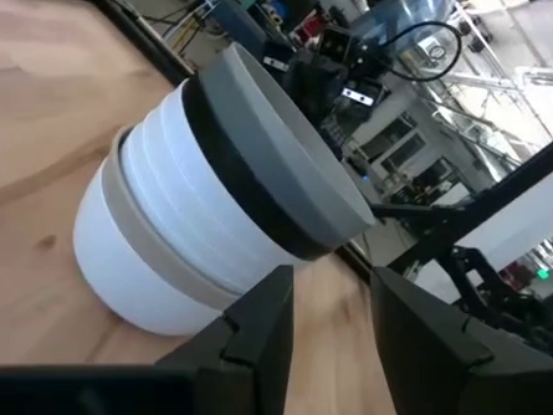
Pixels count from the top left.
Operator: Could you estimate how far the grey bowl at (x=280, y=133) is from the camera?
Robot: 17.6 cm from the camera.
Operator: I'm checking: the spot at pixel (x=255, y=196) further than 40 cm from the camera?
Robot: no
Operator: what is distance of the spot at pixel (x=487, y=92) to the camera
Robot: The spot at pixel (x=487, y=92) sits about 436.3 cm away.
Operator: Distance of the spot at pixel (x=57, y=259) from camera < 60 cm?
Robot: yes
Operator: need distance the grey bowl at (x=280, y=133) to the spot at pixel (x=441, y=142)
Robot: It comes to 474.5 cm.
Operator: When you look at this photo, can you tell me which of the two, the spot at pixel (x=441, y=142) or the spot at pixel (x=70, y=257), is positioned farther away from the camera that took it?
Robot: Looks like the spot at pixel (x=441, y=142).
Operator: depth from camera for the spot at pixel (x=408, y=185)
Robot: About 458.0 cm from the camera.
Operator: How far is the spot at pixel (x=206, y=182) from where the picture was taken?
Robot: 18.8 cm or so.
